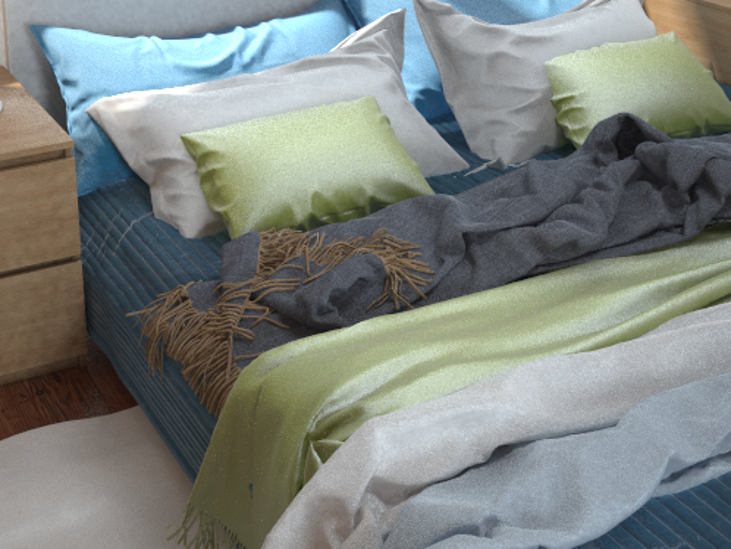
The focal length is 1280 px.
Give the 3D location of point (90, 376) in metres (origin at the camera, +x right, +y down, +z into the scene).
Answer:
(-0.58, 0.21, 2.82)

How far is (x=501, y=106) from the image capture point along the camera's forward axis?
311cm

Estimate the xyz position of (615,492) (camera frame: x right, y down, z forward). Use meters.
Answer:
(0.32, 0.27, 1.85)

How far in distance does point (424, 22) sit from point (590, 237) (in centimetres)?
93

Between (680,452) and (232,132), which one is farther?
(232,132)

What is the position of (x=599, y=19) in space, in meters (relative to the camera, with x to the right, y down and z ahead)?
(0.60, -0.64, 3.30)

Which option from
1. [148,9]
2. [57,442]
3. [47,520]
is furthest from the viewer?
[148,9]

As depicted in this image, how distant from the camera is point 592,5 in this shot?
11.3 feet

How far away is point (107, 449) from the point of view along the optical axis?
2556 millimetres

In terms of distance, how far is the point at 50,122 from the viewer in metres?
2.72

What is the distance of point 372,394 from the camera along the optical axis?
2.04 metres

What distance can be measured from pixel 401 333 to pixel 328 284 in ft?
0.67

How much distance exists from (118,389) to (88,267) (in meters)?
0.26

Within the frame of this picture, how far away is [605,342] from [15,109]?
1.38 metres

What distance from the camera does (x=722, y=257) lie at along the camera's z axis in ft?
8.16

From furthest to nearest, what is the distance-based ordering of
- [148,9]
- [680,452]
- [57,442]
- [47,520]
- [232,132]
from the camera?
[148,9] > [232,132] > [57,442] > [47,520] > [680,452]

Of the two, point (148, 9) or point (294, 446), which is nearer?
point (294, 446)

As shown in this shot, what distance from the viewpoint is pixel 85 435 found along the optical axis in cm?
259

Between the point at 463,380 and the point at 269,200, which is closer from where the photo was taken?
the point at 463,380

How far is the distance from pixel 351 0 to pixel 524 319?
1.42 meters

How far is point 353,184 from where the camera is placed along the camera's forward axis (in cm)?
271

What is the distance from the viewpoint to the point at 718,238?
2537 millimetres

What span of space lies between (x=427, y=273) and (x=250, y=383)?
44 centimetres
